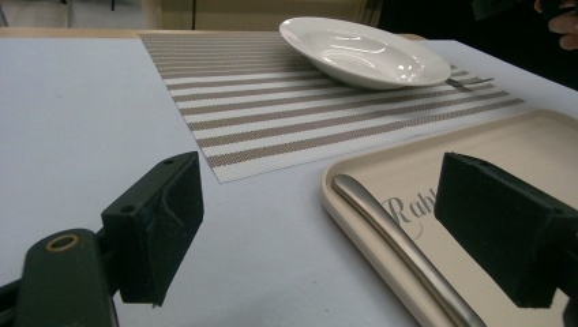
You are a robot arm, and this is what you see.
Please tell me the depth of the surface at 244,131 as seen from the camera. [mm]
around 238 mm
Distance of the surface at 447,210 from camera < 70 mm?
nope
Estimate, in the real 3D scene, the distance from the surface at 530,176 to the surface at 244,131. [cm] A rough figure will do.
around 25 cm
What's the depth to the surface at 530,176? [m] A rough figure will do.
around 0.26 m
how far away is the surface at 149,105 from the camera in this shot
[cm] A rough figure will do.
around 24 cm
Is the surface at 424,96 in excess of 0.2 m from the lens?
yep
